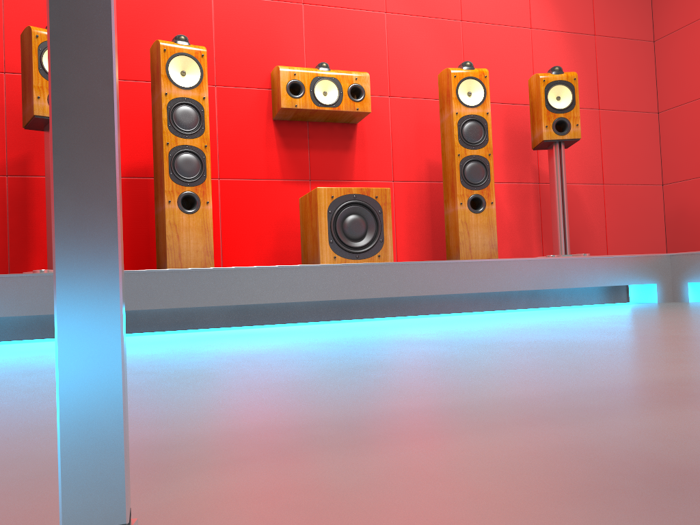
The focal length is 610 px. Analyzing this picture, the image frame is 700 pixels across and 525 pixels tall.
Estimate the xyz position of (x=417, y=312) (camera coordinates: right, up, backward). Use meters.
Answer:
(0.32, -0.24, -2.90)

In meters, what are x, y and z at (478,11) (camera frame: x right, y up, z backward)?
(0.80, 1.56, -3.77)

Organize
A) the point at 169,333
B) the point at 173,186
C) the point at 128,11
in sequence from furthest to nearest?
the point at 128,11 → the point at 173,186 → the point at 169,333

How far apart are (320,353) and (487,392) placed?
0.66m

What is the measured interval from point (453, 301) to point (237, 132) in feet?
4.77

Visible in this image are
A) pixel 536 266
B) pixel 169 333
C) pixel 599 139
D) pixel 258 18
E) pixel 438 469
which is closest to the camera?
pixel 438 469

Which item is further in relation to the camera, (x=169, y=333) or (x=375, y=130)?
(x=375, y=130)

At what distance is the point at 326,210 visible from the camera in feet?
9.05

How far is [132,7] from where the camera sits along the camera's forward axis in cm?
312

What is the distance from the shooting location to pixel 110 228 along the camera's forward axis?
9.5 inches

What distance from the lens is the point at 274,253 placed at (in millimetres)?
3292

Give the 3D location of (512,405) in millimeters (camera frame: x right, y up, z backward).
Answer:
(210, -186, -785)

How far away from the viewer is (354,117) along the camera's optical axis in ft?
11.0

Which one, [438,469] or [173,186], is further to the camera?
[173,186]

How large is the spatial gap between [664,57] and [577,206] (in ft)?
4.05

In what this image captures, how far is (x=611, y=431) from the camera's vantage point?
0.64 metres

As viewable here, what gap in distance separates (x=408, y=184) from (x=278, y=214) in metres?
0.80

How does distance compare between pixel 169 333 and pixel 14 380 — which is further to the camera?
pixel 169 333

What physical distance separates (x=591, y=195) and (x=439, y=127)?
1157 mm

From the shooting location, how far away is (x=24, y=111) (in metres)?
2.56

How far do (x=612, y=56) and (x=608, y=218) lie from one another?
3.61 feet

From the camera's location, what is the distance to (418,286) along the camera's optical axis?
269cm

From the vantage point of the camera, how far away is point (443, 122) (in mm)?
3270
